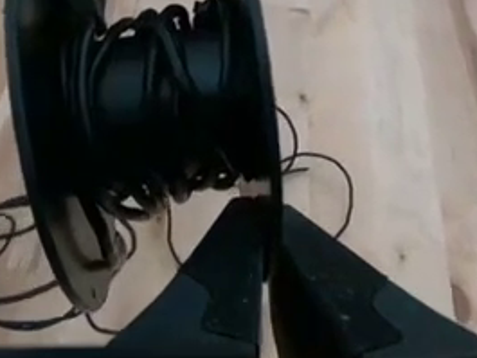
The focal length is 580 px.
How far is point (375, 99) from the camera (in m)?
0.433
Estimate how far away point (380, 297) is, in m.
0.069
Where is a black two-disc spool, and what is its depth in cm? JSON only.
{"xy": [141, 94], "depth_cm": 10.9}
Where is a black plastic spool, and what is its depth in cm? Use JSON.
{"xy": [85, 249], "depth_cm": 11.6}
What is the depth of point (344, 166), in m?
0.397
